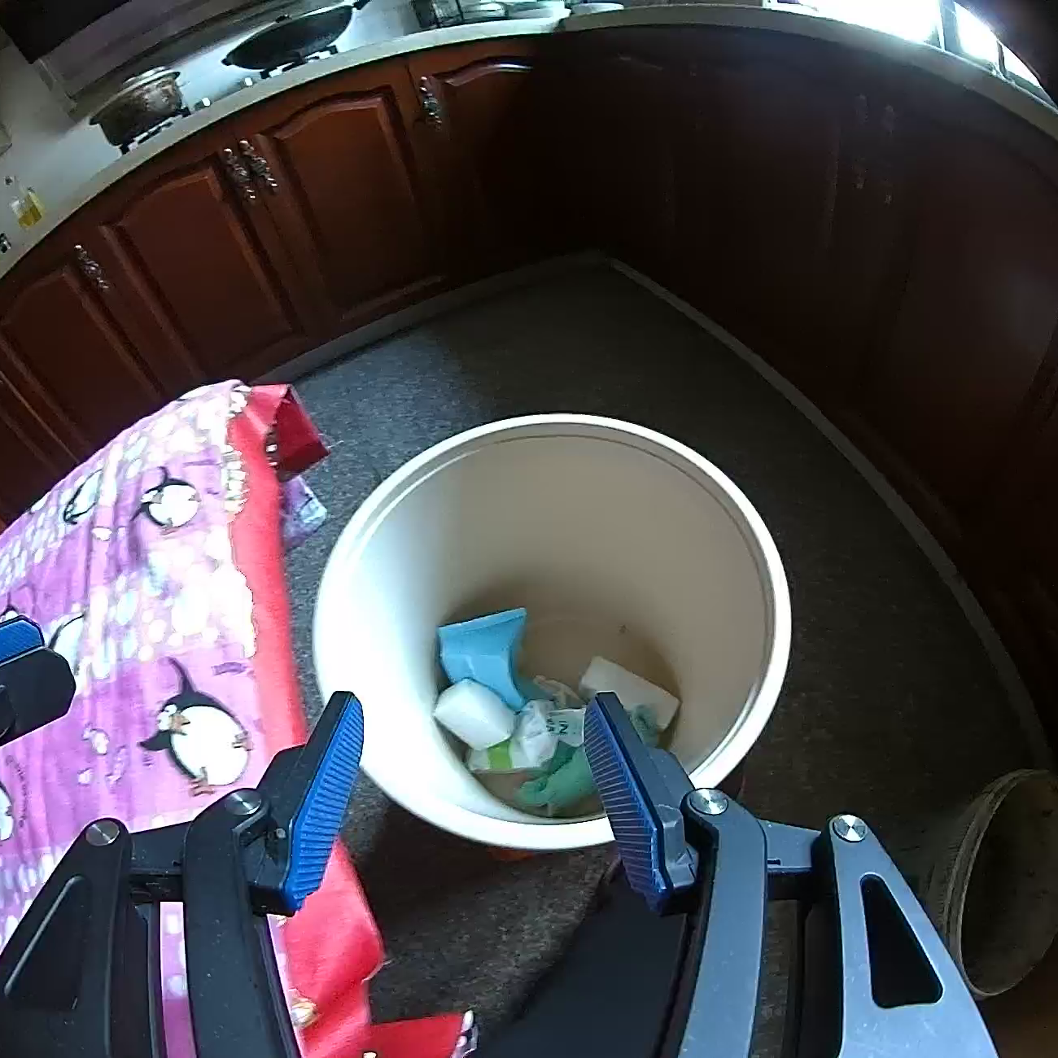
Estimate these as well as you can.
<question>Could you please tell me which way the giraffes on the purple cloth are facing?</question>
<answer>Those are penguins, not giraffes.</answer>
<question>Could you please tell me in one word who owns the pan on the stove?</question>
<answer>Unknown</answer>
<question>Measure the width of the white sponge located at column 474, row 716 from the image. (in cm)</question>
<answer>7.1</answer>
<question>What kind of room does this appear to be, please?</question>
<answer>It appears to be a kitchen.</answer>
